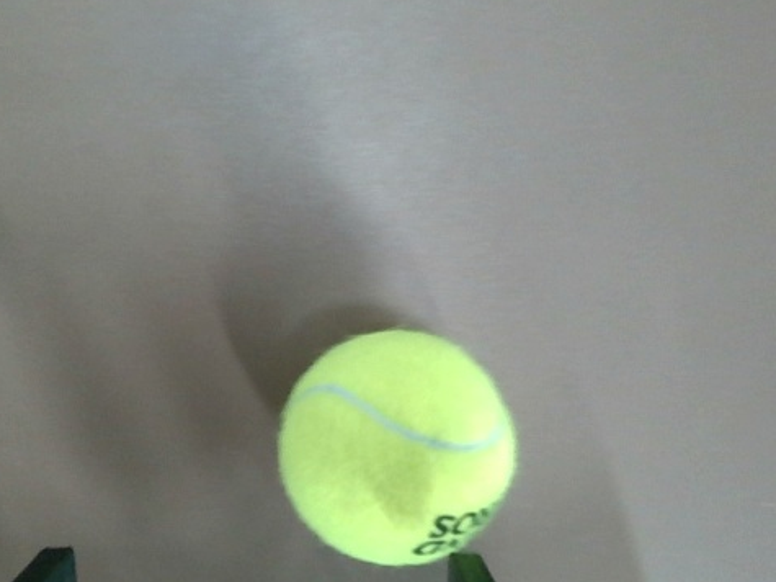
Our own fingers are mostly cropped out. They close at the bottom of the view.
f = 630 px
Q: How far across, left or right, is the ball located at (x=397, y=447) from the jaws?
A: right 0.033 m
